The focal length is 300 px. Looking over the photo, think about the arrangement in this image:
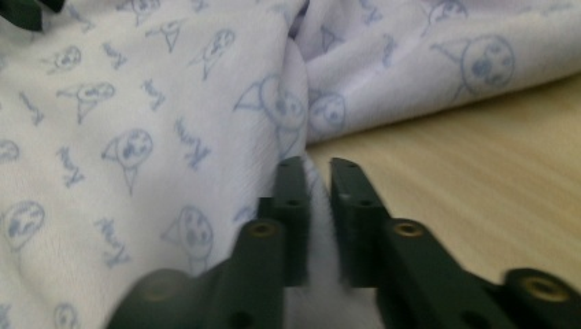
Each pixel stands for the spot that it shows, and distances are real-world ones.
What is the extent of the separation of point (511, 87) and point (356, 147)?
0.07 m

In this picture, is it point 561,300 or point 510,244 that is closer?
point 561,300

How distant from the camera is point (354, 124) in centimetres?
11.9

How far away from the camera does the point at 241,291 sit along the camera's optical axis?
0.170 feet

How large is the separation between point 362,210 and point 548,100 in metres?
0.11

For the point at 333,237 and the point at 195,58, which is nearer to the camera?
the point at 333,237

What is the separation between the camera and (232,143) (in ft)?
0.36

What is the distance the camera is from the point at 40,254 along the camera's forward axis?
113 mm

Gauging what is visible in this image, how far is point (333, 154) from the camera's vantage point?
126 millimetres

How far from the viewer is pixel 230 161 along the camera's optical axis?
10.8cm

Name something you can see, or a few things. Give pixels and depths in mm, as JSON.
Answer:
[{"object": "cloth", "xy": [139, 103], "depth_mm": 162}]

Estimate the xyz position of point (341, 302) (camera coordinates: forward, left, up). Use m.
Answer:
(0.087, -0.015, -0.041)

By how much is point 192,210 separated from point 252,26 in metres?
0.09

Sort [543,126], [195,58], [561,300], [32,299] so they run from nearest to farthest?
1. [561,300]
2. [32,299]
3. [543,126]
4. [195,58]

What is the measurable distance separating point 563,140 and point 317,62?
0.351 ft

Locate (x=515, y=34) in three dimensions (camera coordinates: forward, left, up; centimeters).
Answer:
(10.1, -7.7, 4.4)

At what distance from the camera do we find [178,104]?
147mm

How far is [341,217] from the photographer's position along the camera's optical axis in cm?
8.2
